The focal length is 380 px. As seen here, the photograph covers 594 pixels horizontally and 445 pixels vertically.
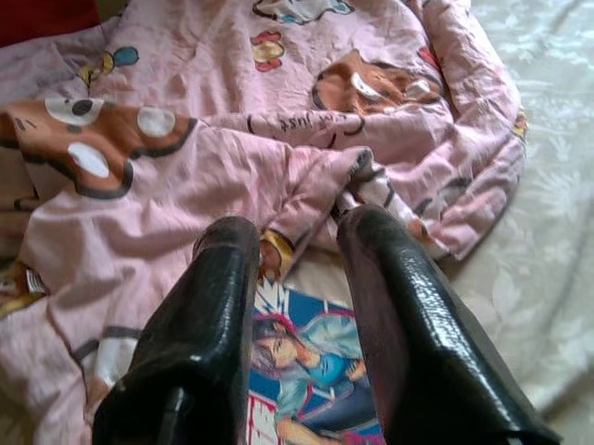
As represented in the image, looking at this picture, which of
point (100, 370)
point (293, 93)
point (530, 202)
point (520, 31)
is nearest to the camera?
point (100, 370)

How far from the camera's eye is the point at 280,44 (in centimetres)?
64.7

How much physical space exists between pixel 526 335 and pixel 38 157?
19.27 inches

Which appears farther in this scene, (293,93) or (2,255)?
(293,93)

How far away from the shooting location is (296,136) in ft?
1.457

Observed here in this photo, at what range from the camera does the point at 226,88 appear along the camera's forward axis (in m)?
0.564

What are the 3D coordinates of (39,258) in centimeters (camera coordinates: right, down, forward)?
(-23.3, 3.6, 33.7)

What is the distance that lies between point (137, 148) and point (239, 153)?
11.4 cm

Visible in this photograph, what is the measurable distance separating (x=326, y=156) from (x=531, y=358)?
270 mm

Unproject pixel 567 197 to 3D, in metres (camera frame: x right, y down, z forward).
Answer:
(0.323, -0.026, 0.428)

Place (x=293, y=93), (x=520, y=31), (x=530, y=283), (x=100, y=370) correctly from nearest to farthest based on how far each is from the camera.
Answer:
(x=100, y=370) < (x=530, y=283) < (x=293, y=93) < (x=520, y=31)

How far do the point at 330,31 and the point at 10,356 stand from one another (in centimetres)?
66.4

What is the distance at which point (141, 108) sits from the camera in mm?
426

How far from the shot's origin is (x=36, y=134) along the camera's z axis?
364 mm

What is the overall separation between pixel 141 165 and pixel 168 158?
0.030 metres

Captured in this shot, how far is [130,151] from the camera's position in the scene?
1.340 ft

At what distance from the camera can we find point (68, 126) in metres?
0.391

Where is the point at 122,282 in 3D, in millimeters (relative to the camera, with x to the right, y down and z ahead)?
(-158, 58, 339)

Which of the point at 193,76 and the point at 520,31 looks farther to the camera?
the point at 520,31

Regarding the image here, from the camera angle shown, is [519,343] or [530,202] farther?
[530,202]

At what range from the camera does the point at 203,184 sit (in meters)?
0.395

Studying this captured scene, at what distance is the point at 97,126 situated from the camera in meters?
0.408

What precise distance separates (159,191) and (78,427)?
0.220m
